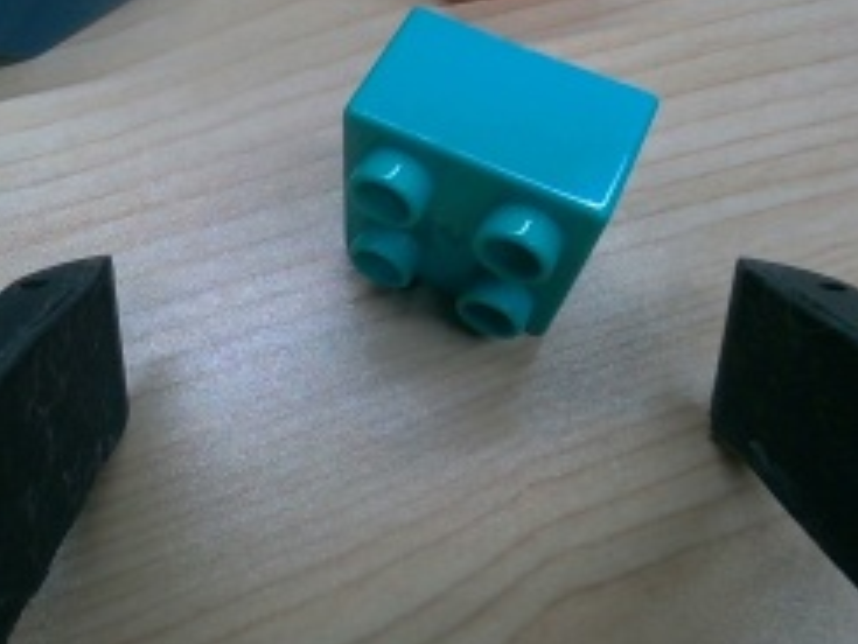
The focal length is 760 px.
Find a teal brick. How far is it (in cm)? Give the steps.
Position in the image: (499, 190)
Edges: (344, 122), (602, 229)
Size in pixels = sqrt((602 - 344)^2 + (229 - 122)^2) = 279 px
True size ≈ 3.1 cm
Distance = focal length * true size / size in pixels = 760 * 3.1 / 279 = 8.4 cm
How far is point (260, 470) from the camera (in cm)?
9.9
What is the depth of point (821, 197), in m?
0.119
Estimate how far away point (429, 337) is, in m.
0.108
